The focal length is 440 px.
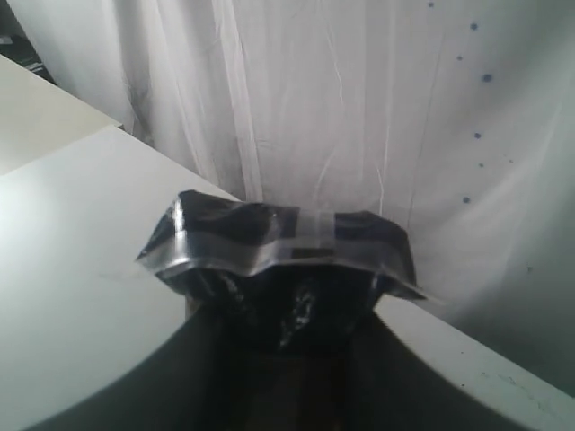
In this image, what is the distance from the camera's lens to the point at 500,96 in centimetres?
51.4

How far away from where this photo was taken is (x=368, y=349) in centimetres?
7.9

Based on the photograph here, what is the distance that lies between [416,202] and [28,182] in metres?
0.86

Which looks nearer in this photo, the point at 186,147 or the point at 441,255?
the point at 441,255

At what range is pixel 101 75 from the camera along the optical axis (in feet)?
4.98

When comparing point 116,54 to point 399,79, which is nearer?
point 399,79

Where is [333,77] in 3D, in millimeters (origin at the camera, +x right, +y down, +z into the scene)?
(74, -187, 689)

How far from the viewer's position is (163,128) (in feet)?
4.31

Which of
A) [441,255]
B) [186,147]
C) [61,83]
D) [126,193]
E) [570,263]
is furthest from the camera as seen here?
[61,83]

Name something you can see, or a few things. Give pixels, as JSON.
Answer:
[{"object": "dark-blue spaghetti packet", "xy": [278, 261]}]

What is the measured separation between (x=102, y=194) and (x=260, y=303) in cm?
95.0

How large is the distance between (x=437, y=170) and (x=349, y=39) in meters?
0.22

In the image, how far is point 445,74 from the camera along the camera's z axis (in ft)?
1.80

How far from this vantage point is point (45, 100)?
1.38 meters

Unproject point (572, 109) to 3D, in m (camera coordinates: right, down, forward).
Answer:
(0.298, -0.092, 0.465)

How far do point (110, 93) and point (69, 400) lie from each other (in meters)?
1.17

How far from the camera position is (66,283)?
76.9cm

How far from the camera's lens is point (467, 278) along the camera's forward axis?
0.71m
